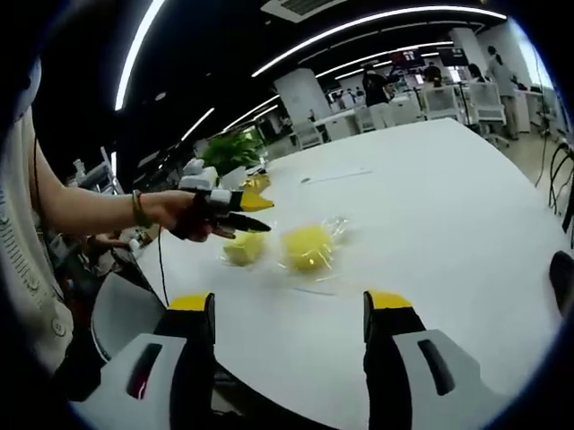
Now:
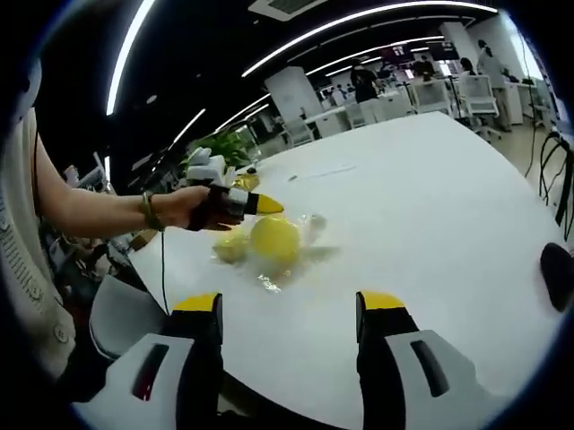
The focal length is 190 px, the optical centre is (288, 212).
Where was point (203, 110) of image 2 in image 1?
[212, 109]
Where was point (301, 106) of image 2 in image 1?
[310, 108]
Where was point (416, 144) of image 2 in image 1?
[425, 150]
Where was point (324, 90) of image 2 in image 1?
[333, 93]
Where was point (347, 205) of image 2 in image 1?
[357, 208]
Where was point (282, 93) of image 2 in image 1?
[291, 95]
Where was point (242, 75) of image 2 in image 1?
[252, 75]
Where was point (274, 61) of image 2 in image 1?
[285, 62]
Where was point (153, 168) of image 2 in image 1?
[160, 166]
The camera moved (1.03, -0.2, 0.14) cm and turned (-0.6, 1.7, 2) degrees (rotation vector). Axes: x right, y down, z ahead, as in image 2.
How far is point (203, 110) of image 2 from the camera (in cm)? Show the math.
Match in image 1: (212, 109)
Lens distortion: too large to triangulate
Depth by eye: about 445.1 cm
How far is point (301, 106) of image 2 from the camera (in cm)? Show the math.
Match in image 1: (310, 108)
Lens distortion: too large to triangulate
Depth by eye: about 475.5 cm
